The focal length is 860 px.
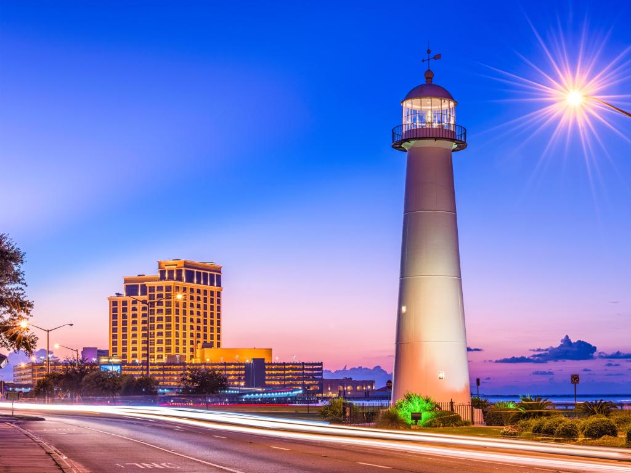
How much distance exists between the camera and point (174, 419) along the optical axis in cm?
5488

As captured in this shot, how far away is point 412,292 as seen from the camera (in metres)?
46.9

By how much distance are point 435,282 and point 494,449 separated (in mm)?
18631

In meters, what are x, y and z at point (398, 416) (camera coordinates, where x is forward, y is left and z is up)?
(42.44, -4.08, -8.88)

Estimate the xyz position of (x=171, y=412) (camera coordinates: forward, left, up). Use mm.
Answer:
(61500, 10272, -12560)

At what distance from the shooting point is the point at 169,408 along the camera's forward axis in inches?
2552

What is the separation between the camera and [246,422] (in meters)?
48.1

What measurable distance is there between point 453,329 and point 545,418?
1027 cm

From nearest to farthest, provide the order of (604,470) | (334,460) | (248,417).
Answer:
(604,470) < (334,460) < (248,417)

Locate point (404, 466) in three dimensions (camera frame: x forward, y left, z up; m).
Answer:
(22.83, -2.36, -6.10)

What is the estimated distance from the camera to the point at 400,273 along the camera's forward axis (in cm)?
4806

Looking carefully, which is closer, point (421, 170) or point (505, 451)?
point (505, 451)

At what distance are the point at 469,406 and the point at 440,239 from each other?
9.05 metres

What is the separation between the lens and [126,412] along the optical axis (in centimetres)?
6494

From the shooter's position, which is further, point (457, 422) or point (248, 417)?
point (248, 417)

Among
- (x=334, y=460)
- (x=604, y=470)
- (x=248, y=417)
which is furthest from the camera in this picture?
(x=248, y=417)

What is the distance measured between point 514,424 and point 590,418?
20.5ft

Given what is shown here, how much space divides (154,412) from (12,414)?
10.2 metres

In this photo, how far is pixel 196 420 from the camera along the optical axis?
5238 cm

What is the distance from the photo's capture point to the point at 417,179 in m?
48.1

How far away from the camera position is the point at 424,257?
154 feet

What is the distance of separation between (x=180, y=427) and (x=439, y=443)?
1840 cm
